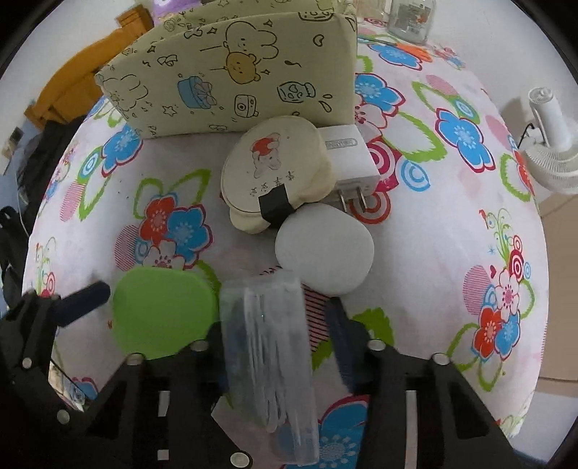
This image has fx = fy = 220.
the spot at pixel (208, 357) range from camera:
7.8 centimetres
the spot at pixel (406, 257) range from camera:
13.0 centimetres
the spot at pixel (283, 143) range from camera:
12.7 centimetres
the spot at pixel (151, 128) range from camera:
15.8 centimetres
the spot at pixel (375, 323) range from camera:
12.1 centimetres
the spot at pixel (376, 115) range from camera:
16.4 centimetres
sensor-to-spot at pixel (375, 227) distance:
13.7 centimetres
